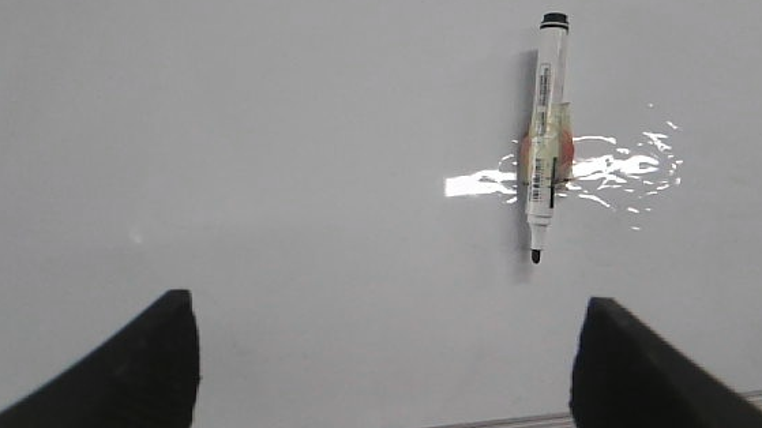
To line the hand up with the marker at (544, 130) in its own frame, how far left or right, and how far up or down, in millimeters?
You'd move 88mm to the right and 46mm down.
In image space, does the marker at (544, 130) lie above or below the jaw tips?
In the picture, the marker at (544, 130) is above the jaw tips.
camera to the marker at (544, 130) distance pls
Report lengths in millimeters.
364mm.
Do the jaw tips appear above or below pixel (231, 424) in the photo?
The jaw tips appear above pixel (231, 424) in the photo.
